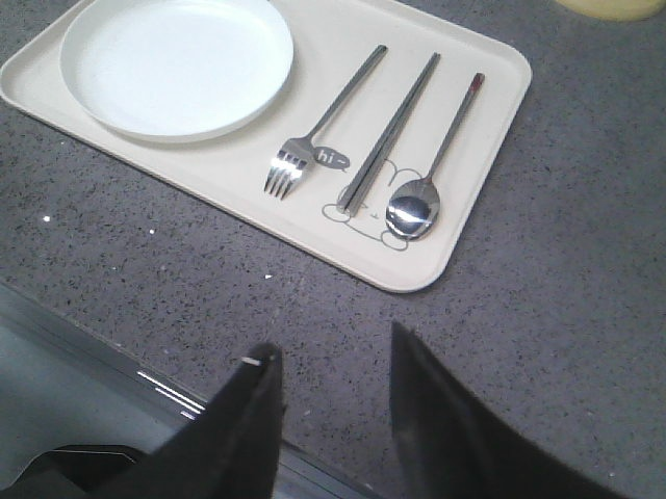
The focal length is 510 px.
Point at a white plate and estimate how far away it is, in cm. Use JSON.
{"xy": [162, 70], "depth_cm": 42.3}
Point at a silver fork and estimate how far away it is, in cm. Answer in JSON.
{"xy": [295, 155], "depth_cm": 37.7}
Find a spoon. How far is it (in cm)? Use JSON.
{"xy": [412, 210], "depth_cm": 36.8}
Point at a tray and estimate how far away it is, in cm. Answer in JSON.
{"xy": [223, 171], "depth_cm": 38.2}
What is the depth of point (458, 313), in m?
0.342
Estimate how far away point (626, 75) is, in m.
0.467
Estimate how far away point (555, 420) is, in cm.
31.3
